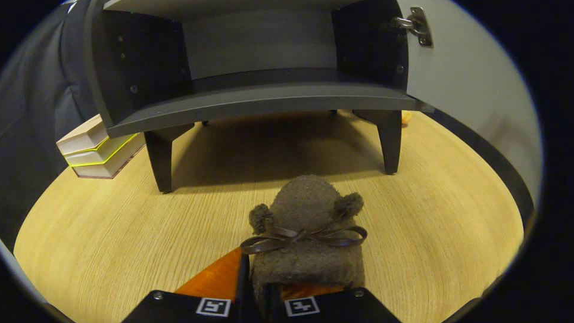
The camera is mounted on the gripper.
> Please report the distance between the lens and the wooden table located at [111, 245]. Roughly is fine.
The distance from the camera to the wooden table located at [111, 245] is 14 cm.
> Depth-wise, which is further back, the shoe cabinet located at [254, 48] or the spot at pixel [353, 164]?
Of the shoe cabinet located at [254, 48] and the spot at pixel [353, 164], the more remote from the camera is the shoe cabinet located at [254, 48].
> Which is farther from the spot the photo was taken from, the spot at pixel [206, 307] or the spot at pixel [238, 263]?
Of the spot at pixel [206, 307] and the spot at pixel [238, 263], the one farther from the camera is the spot at pixel [238, 263].
> What depth does the camera see the spot at pixel [236, 232] at? Roughly is fine.
The image puts the spot at pixel [236, 232] at a depth of 18 cm.
